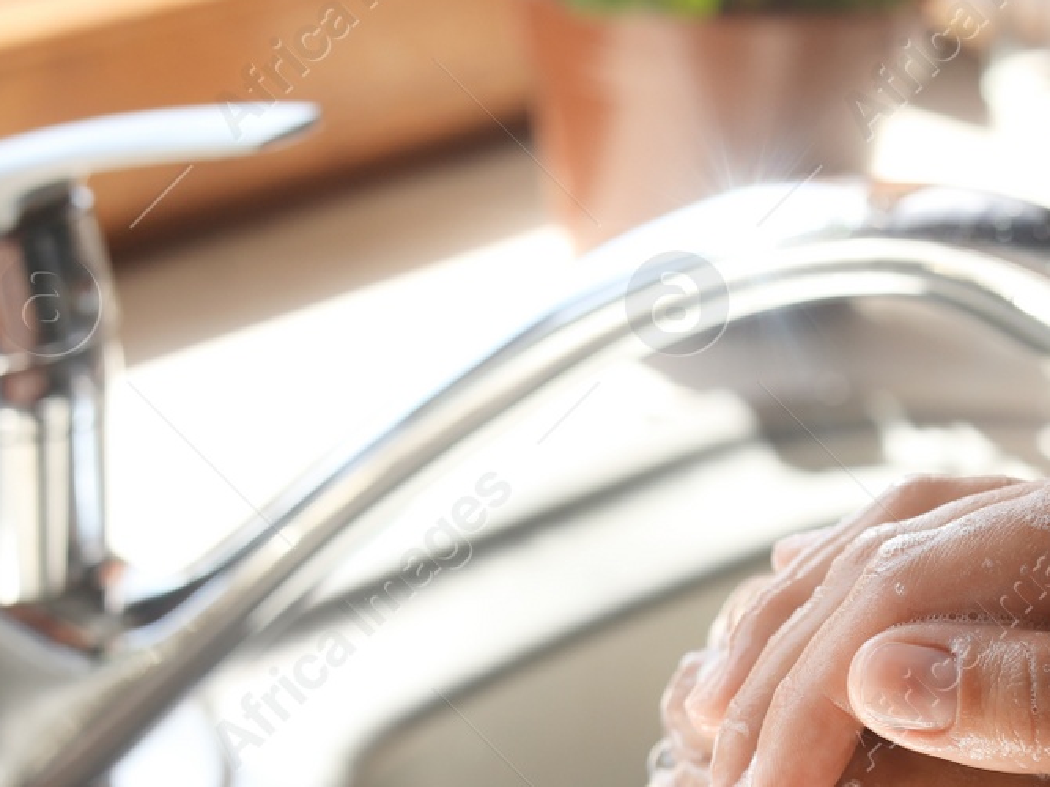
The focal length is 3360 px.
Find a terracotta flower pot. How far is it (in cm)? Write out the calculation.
Position in the image: (695, 106)
Edges: (534, 125), (912, 30)
Size in the image = sqrt((912 - 534)^2 + (125 - 30)^2) = 390 px
Actual size: about 9.9 cm
Depth = focal length * actual size / size in the image = 3360 * 9.9 / 390 = 85.3 cm
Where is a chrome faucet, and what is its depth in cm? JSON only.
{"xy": [36, 414], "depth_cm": 63.8}
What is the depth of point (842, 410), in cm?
85.4
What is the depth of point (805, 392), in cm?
86.0
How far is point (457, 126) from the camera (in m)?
0.97
